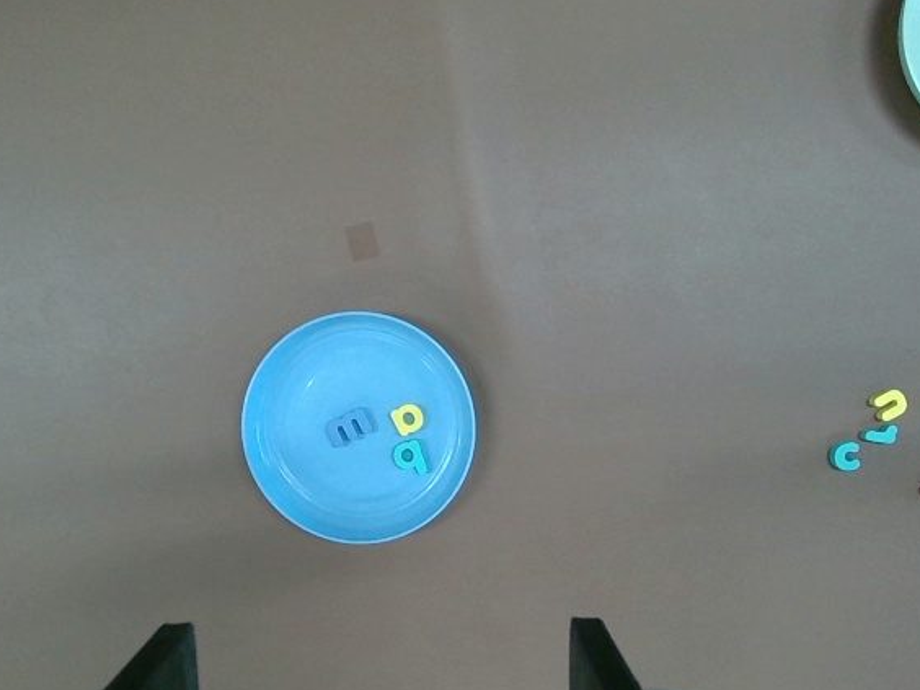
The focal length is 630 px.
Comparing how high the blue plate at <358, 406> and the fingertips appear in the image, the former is higher.
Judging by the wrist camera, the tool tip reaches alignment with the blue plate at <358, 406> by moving up.
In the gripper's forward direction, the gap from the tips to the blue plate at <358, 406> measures 38.8 centimetres.
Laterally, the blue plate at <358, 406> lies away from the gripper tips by 4.9 centimetres left.
